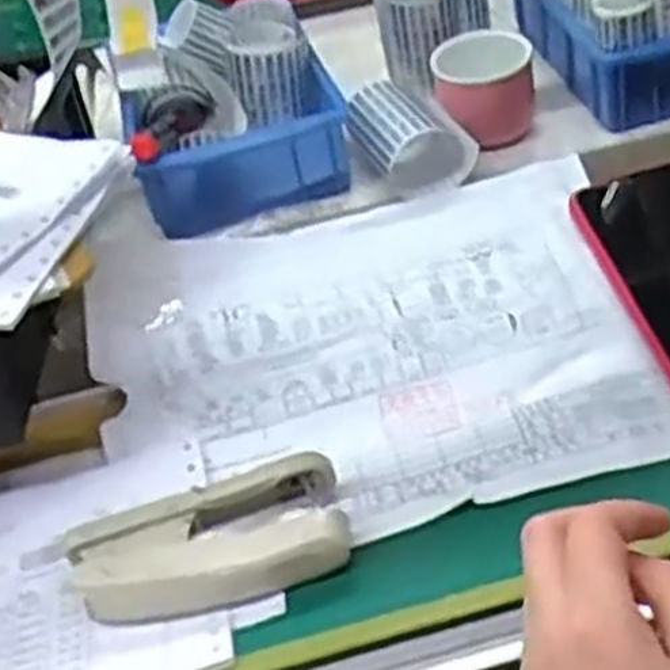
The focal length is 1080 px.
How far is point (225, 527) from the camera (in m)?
0.46
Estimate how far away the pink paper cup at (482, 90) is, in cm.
68.6
